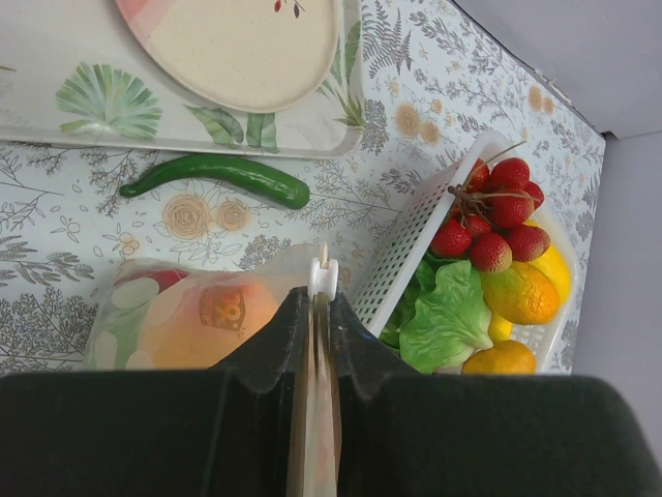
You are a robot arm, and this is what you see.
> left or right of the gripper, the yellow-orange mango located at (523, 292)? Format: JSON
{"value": "right"}
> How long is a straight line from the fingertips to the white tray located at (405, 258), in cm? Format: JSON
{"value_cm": 23.3}
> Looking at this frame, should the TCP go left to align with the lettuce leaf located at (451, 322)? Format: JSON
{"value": false}
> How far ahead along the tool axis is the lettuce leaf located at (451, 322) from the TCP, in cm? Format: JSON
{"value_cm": 11.7}
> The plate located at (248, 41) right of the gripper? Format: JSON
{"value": false}
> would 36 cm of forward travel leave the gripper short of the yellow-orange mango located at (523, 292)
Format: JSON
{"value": false}
